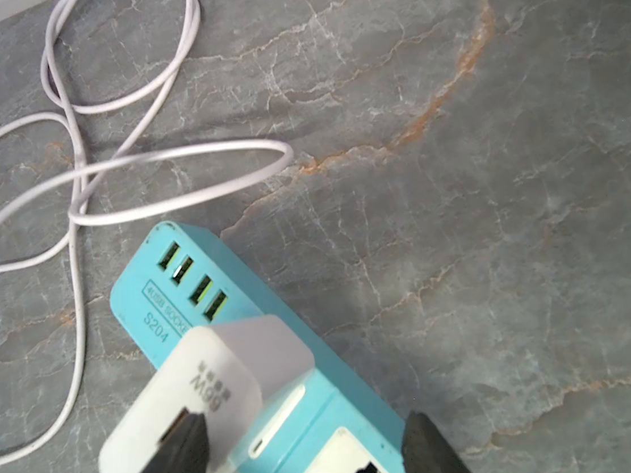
From the end effector fingertips to the blue power strip at pixel (183,284) it is three inches.
In image space, the end effector points at the white adapter block at pixel (233,364) after moving up.
The depth of the white adapter block at pixel (233,364) is four inches.
